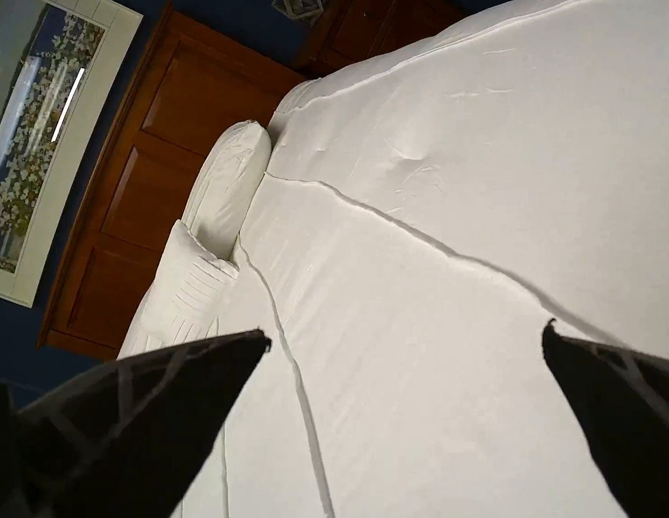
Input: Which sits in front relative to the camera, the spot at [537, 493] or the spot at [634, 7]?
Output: The spot at [537, 493] is closer.
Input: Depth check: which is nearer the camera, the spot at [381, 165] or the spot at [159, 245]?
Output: The spot at [381, 165], I think.
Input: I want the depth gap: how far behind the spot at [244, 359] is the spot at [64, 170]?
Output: Depth difference is 73.3 inches.
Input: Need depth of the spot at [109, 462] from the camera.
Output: 2.8 inches or so.
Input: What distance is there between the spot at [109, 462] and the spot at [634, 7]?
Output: I'd say 13.9 inches.
